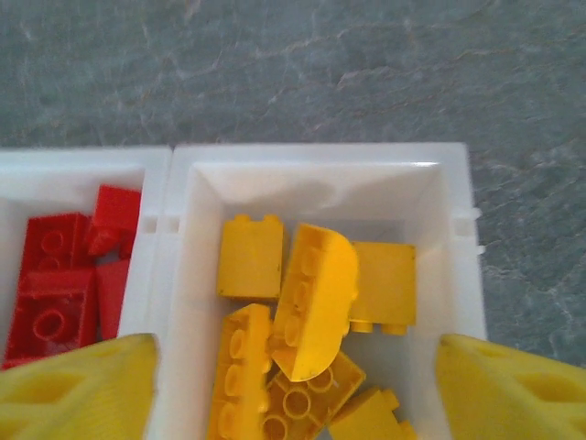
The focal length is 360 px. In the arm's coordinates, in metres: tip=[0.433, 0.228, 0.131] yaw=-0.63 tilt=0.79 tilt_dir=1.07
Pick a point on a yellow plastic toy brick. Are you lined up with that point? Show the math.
Yellow plastic toy brick: at (320, 284)
Where the gripper would land if it went straight down: (315, 346)
Error right in the image ~ 0.004 m
Error up in the image ~ 0.024 m
Image right, in the arm's axes = (cos(yaw), sin(yaw)) = (cos(-0.63), sin(-0.63)) = (0.808, -0.589)
Image up, in the arm's axes = (-sin(yaw), cos(yaw)) = (0.589, 0.808)
Move = error right * image right + error up * image up = 0.004 * (0.808, -0.589) + 0.024 * (0.589, 0.808) = (0.017, 0.017) m
Target = tip + move = (0.433, 0.228) + (0.017, 0.017) = (0.450, 0.245) m
Distance to move = sqrt(0.017**2 + 0.017**2) = 0.024 m
Lined up (within 0.02 m)? 0.024 >= 0.02, so no
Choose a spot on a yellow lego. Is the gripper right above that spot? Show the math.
Yellow lego: at (255, 247)
Where the gripper would land if it went straight down: (315, 346)
Error right in the image ~ -0.029 m
Error up in the image ~ 0.045 m
Image right, in the arm's axes = (cos(yaw), sin(yaw)) = (cos(-0.63), sin(-0.63)) = (0.808, -0.589)
Image up, in the arm's axes = (-sin(yaw), cos(yaw)) = (0.589, 0.808)
Move = error right * image right + error up * image up = -0.029 * (0.808, -0.589) + 0.045 * (0.589, 0.808) = (0.003, 0.053) m
Target = tip + move = (0.433, 0.228) + (0.003, 0.053) = (0.436, 0.281) m
Distance to move = sqrt(0.003**2 + 0.053**2) = 0.053 m
Lined up (within 0.02 m)? 0.053 >= 0.02, so no
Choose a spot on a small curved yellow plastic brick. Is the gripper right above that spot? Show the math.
Small curved yellow plastic brick: at (239, 398)
Where the gripper would land if it went straight down: (315, 346)
Error right in the image ~ -0.032 m
Error up in the image ~ -0.021 m
Image right, in the arm's axes = (cos(yaw), sin(yaw)) = (cos(-0.63), sin(-0.63)) = (0.808, -0.589)
Image up, in the arm's axes = (-sin(yaw), cos(yaw)) = (0.589, 0.808)
Move = error right * image right + error up * image up = -0.032 * (0.808, -0.589) + (-0.021) * (0.589, 0.808) = (-0.038, 0.002) m
Target = tip + move = (0.433, 0.228) + (-0.038, 0.002) = (0.395, 0.230) m
Distance to move = sqrt((-0.038)**2 + 0.002**2) = 0.038 m
Lined up (within 0.02 m)? 0.038 >= 0.02, so no
